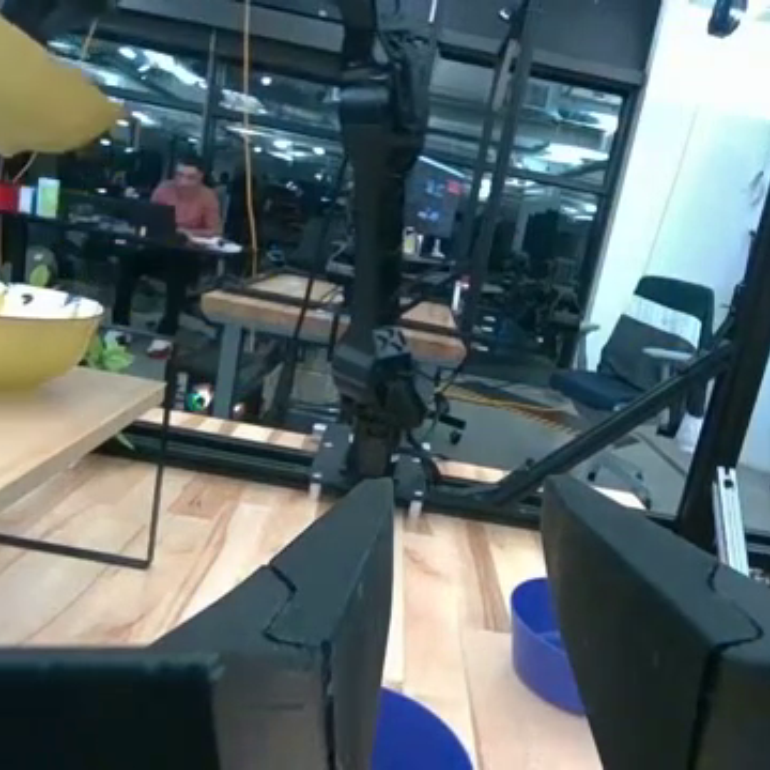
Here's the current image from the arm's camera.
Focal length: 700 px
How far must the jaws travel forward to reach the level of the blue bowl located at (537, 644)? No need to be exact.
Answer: 29 cm
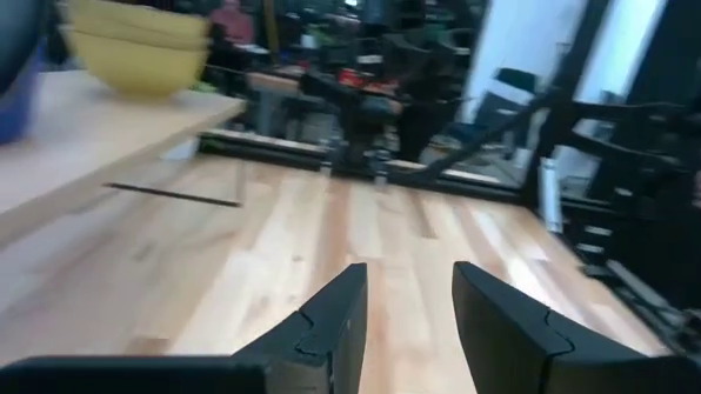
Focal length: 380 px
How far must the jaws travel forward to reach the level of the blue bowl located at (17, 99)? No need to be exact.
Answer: 13 cm
